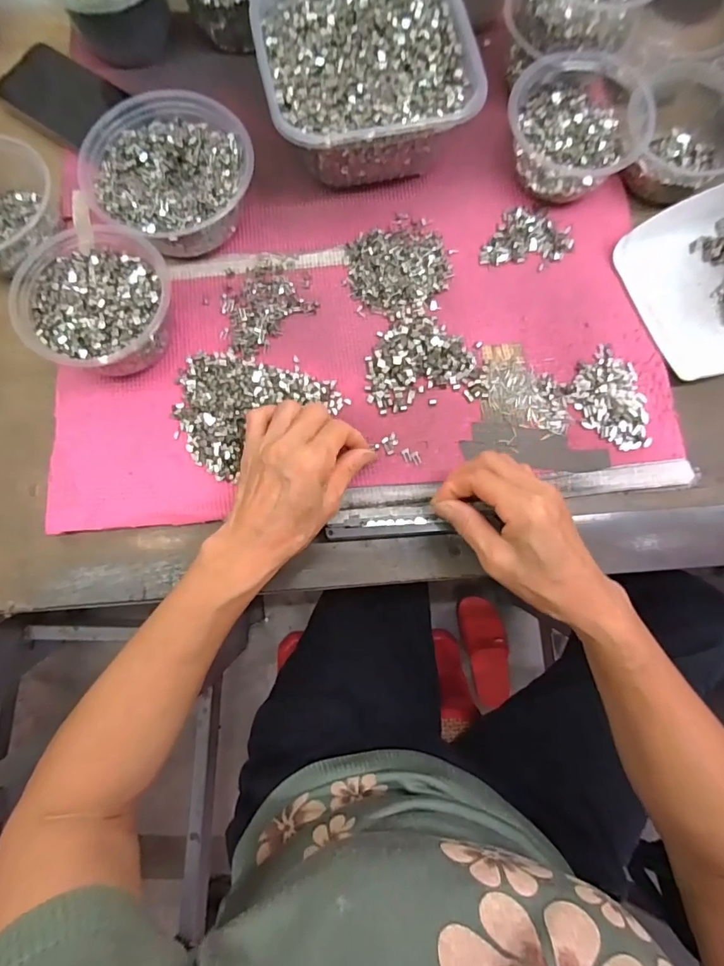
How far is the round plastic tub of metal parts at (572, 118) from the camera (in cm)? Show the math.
Edges: (571, 52), (571, 202)
Physical span ≈ 13.4 cm
Apparent span = 202 - 52 = 150 px
Focal length ≈ 470 px
Depth = focal length * physical span / apparent span = 470 * 13.4 / 150 = 42.0 cm
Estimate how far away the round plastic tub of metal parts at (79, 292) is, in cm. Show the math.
Edges: (8, 300), (170, 300)
Physical span ≈ 13.1 cm
Apparent span = 170 - 8 = 162 px
Depth = focal length * physical span / apparent span = 470 * 13.1 / 162 = 38.0 cm
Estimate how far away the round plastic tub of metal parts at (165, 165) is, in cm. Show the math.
Edges: (77, 174), (253, 174)
Physical span ≈ 15.3 cm
Apparent span = 253 - 77 = 176 px
Depth = focal length * physical span / apparent span = 470 * 15.3 / 176 = 40.9 cm
